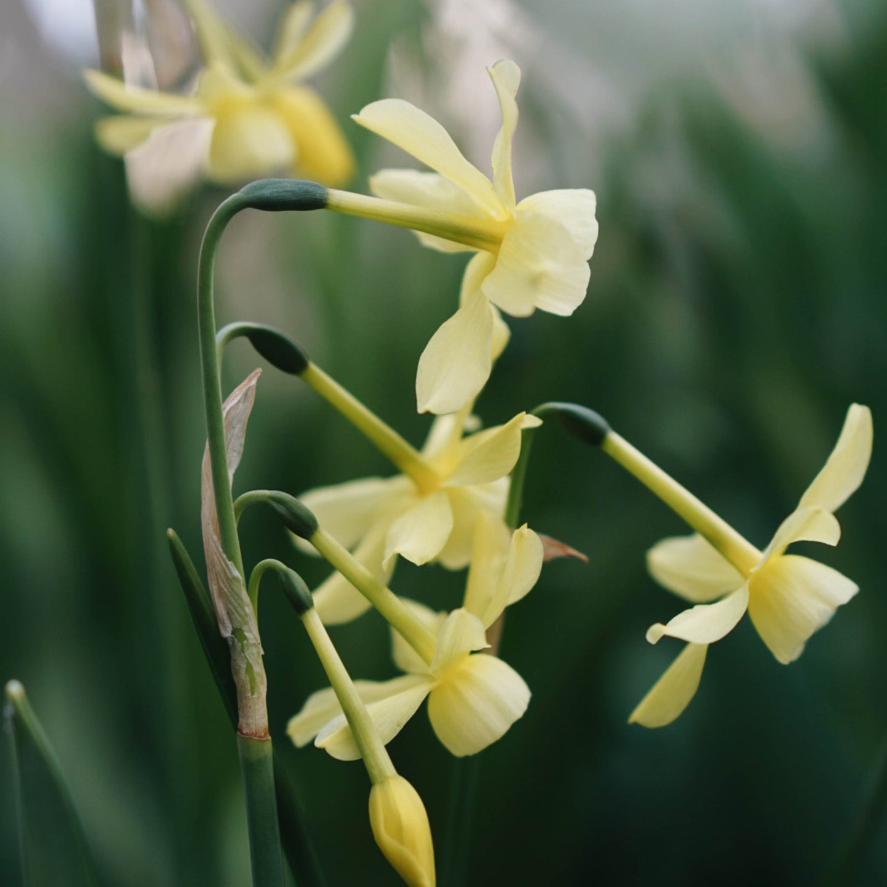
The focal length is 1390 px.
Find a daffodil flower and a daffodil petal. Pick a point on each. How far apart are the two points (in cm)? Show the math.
Daffodil flower: pixel (480, 225), depth ≈ 18.2 cm
Daffodil petal: pixel (428, 147), depth ≈ 17.5 cm
Difference across the image ≈ 1.1 cm
Depth difference = 18.2 − 17.5 = 0.7 cm
Distance = √(difference across the image² + depth difference²) = √(1.1² + 0.7²) = 1.3 cm
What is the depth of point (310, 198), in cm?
16.8
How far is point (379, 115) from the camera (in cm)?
17.3
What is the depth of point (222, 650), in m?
0.169
